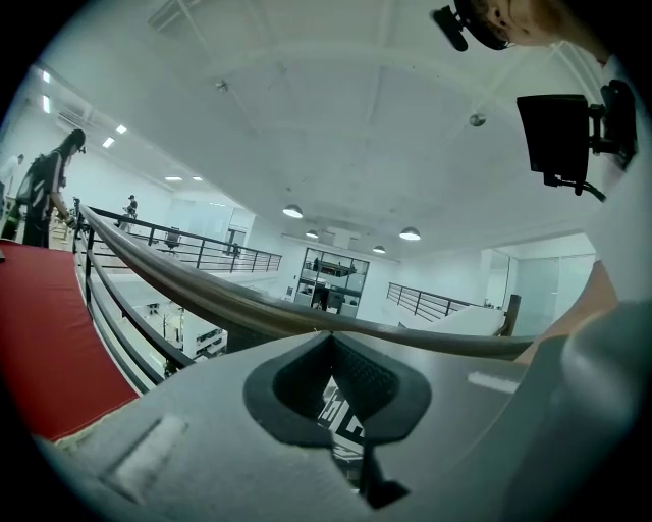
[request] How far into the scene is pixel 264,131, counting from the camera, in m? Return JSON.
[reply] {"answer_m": 2.73}
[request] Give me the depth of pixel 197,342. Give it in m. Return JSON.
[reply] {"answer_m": 3.01}
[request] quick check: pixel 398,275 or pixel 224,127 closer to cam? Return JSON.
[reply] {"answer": "pixel 224,127"}
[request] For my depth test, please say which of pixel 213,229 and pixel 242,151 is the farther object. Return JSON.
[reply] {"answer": "pixel 213,229"}
